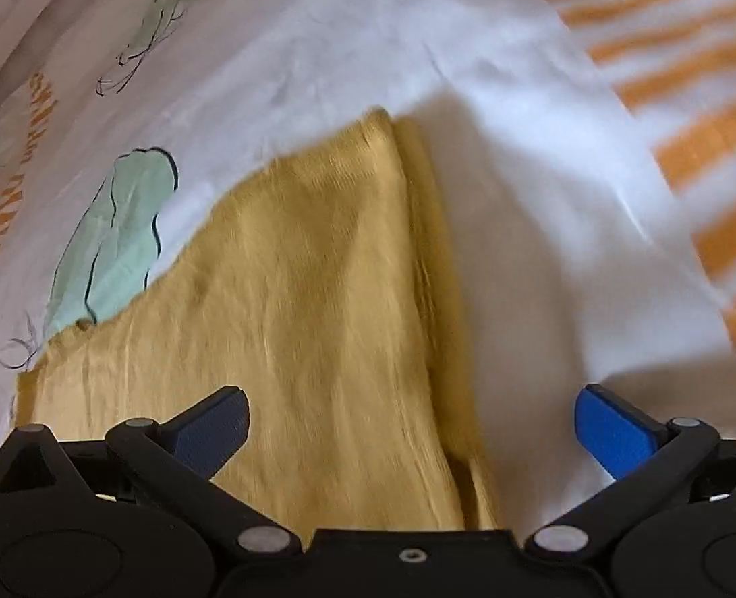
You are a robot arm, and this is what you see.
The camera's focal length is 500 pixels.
farthest of the spot at pixel column 148, row 78 and the spot at pixel column 3, row 89 - the spot at pixel column 3, row 89
farthest of the spot at pixel column 426, row 238 and the spot at pixel column 454, row 370 - the spot at pixel column 426, row 238
farthest of the spot at pixel column 593, row 13 and the spot at pixel column 423, row 465 - the spot at pixel column 593, row 13
